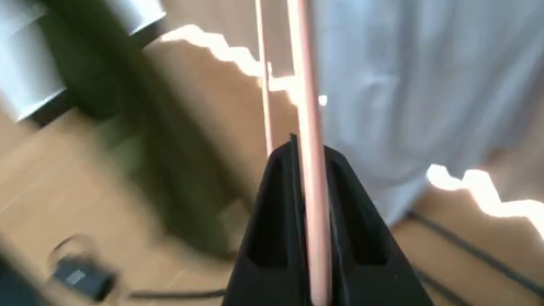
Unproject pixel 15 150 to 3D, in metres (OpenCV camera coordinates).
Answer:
(-1.154, -0.009, 1.615)

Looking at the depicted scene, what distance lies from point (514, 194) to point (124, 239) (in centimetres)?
128.5

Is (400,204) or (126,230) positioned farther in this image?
(126,230)

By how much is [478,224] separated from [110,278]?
1187mm

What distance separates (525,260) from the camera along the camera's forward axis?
954 millimetres

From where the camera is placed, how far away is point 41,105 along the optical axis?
5.393 ft

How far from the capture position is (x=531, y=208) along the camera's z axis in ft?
3.254

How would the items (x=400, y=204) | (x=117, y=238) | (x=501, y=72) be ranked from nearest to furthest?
1. (x=501, y=72)
2. (x=400, y=204)
3. (x=117, y=238)

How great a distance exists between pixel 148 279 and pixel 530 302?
1138 mm

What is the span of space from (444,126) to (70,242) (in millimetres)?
1323

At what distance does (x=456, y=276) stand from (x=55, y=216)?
1.435m

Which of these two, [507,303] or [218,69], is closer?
[507,303]

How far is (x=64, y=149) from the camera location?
5.121 feet

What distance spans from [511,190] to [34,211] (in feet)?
5.592

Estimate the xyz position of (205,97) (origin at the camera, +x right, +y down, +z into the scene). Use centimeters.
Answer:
(-25.9, -21.7, 141.3)

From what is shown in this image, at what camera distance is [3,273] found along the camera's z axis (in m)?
0.419

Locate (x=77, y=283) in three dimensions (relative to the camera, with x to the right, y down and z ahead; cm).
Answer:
(-64.9, 43.6, 117.0)

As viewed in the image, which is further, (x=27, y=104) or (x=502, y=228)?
(x=27, y=104)

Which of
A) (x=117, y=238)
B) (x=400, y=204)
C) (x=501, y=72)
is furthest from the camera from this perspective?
(x=117, y=238)

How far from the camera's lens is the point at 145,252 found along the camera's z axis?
4.052 feet

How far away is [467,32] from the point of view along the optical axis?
0.446 meters

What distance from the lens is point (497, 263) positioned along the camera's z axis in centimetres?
96.4

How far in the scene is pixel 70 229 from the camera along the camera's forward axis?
1345 mm
